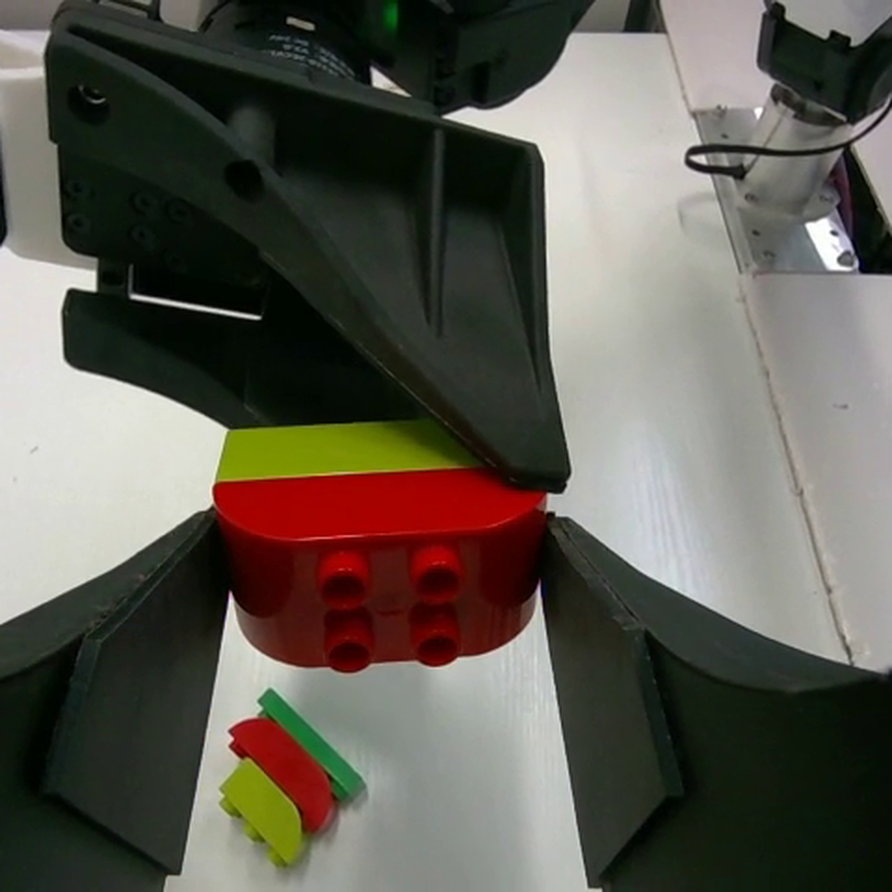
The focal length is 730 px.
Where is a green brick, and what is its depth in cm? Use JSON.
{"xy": [348, 785], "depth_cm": 34.1}
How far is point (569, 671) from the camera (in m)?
0.123
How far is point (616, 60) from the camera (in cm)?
70.4
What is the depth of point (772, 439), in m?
0.472
